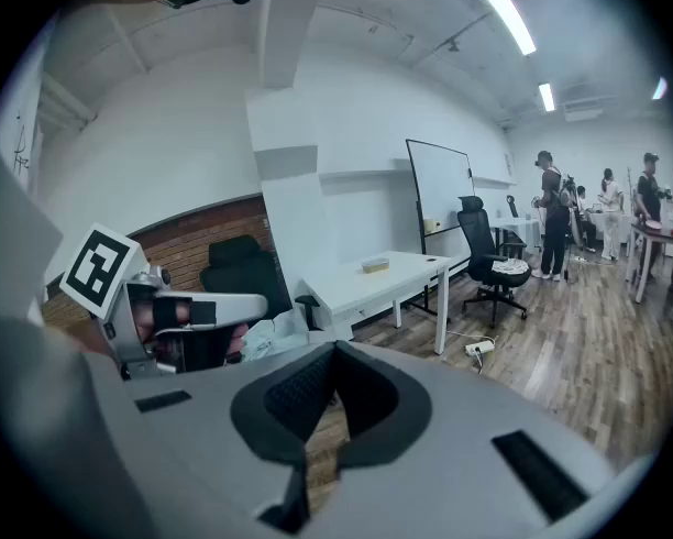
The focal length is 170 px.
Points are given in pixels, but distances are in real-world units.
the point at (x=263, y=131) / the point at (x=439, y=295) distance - 1.5 m
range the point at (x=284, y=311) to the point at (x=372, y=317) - 0.9 m
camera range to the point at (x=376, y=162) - 1.3 m
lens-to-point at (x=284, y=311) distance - 1.2 m
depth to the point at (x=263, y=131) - 0.8 m
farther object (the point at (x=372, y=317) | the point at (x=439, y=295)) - The point at (x=372, y=317)
